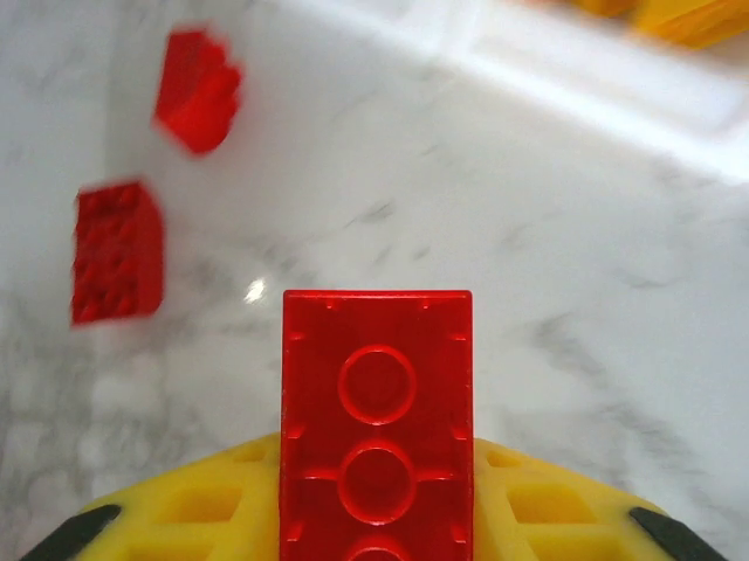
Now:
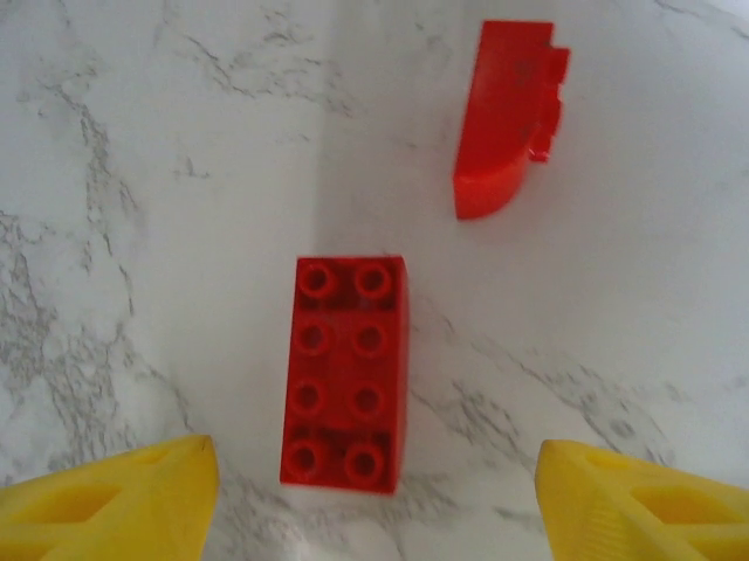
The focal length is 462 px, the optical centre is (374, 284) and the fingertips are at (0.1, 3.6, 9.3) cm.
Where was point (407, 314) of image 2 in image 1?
[155, 218]
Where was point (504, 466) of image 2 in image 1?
[224, 299]
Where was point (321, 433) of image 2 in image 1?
[93, 290]
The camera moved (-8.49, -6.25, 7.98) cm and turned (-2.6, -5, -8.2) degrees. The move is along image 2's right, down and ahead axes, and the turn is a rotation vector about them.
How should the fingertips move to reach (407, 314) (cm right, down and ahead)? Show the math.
Same point in image 1: (155, 218)
Lens distortion: small
Without the rotation = (155, 218) rotated by (2.6, 5, 8.2) degrees = (213, 172)
Disparity in x = 213 − 407 = -194 px
Pixels from centre = 213 − 374 = -161 px
Depth = (focal length × move right − pixels from centre × move ahead) / disparity = (462 × (-8.49) − (-161) × 7.98) / (-194) = (-3922.38 − (-1284.78)) / (-194) = -2637.6 / (-194) = 13.6 cm
Right of the camera = (x − centre x) × depth / focal length = (407 − 374) × 13.6 / 462 = 1.0 cm
Down from the camera = (y − centre y) × depth / focal length = (314 − 284) × 13.6 / 462 = 0.9 cm
Offset = (right, down, depth) − fingertips = (1.0, 0.9, 13.6) − (0.1, 3.6, 9.3) = (0.9, -2.7, 4.3) cm
Would the fingertips close on that exact spot? no
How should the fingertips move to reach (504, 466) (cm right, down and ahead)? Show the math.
Same point in image 1: (224, 299)
Lens distortion: small
Without the rotation = (224, 299) rotated by (2.6, 5, 8.2) degrees = (268, 260)
Disparity in x = 268 − 504 = -236 px
Pixels from centre = 268 − 374 = -106 px
Depth = (focal length × move right − pixels from centre × move ahead) / disparity = (462 × (-8.49) − (-106) × 7.98) / (-236) = (-3922.38 − (-845.88)) / (-236) = -3076.5 / (-236) = 13.0 cm
Right of the camera = (x − centre x) × depth / focal length = (504 − 374) × 13.0 / 462 = 3.7 cm
Down from the camera = (y − centre y) × depth / focal length = (466 − 284) × 13.0 / 462 = 5.1 cm
Offset = (right, down, depth) − fingertips = (3.7, 5.1, 13.0) − (0.1, 3.6, 9.3) = (3.6, 1.5, 3.7) cm
Would the fingertips close on that exact spot? no
